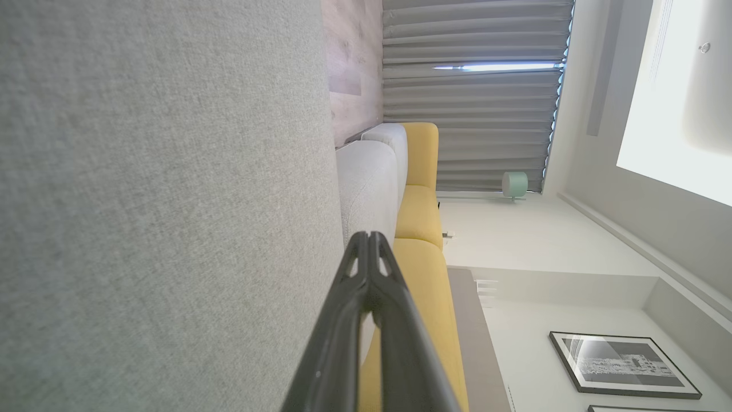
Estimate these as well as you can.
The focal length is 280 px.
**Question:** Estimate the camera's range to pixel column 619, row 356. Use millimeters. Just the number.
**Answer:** 1508

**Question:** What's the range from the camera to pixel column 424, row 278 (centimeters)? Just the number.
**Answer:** 136.5

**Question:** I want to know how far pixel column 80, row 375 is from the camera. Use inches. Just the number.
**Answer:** 3.6

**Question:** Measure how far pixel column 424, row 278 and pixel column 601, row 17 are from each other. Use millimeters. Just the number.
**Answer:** 3530

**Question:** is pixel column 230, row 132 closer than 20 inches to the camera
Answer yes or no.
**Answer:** Yes.

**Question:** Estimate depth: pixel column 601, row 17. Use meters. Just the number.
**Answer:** 2.753

